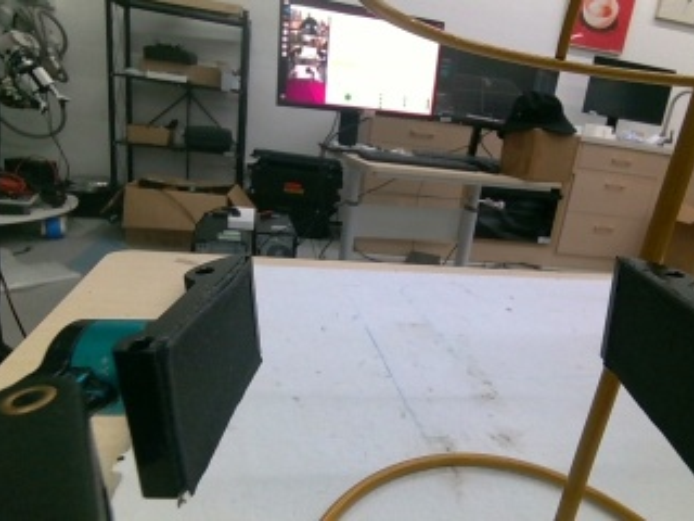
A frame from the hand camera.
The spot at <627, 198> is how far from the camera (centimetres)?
297.7 cm
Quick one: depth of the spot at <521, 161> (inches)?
66.6 in
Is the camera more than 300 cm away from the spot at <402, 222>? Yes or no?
no
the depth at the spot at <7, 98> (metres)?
2.363 m
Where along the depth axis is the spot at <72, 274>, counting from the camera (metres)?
2.110 m
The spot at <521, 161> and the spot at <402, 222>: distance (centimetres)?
59.3 cm
